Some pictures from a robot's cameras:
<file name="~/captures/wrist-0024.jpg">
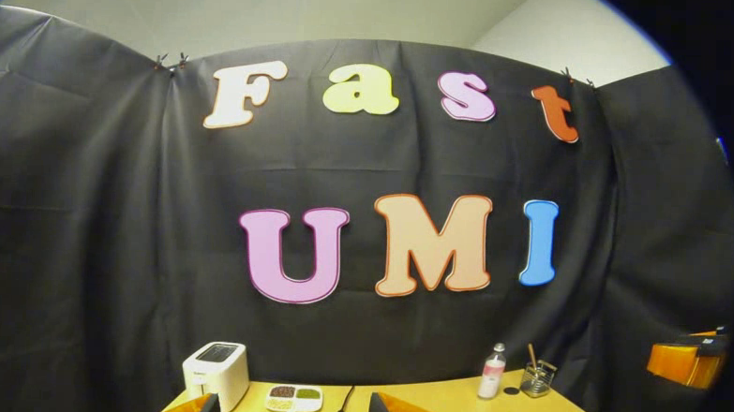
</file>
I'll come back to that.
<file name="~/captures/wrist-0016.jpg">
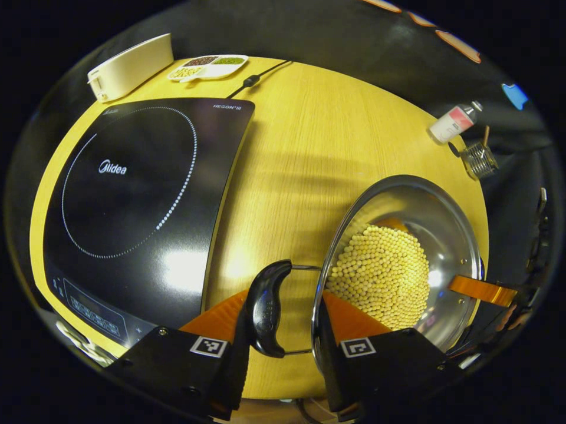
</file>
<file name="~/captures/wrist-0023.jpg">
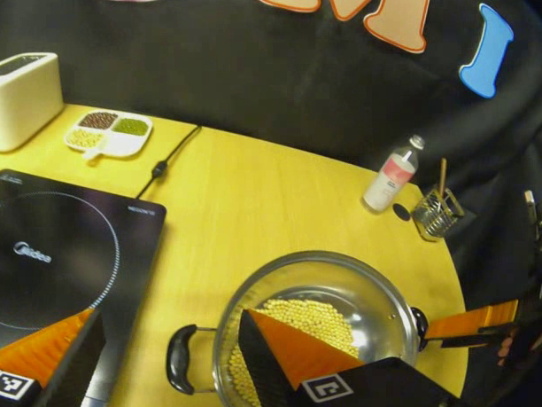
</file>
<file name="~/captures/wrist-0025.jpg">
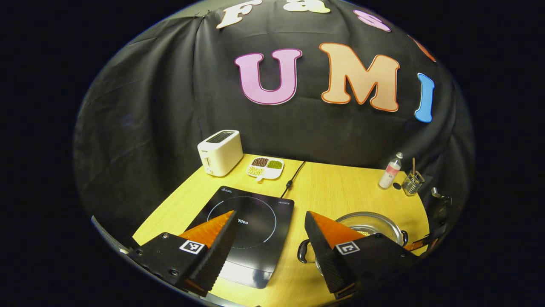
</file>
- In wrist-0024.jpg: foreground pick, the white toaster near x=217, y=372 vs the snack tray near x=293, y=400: white toaster
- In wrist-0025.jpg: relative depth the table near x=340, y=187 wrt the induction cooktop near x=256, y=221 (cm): 16.4
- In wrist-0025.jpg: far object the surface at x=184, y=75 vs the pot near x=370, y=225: surface at x=184, y=75
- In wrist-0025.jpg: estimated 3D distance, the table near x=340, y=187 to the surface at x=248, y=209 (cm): 36.1
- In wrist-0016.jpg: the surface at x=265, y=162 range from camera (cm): 21.5
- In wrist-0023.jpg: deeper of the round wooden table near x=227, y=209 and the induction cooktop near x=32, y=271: round wooden table
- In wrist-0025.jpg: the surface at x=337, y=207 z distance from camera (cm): 39.5
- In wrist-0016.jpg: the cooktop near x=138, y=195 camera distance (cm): 13.2
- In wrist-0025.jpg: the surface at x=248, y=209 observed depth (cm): 35.5
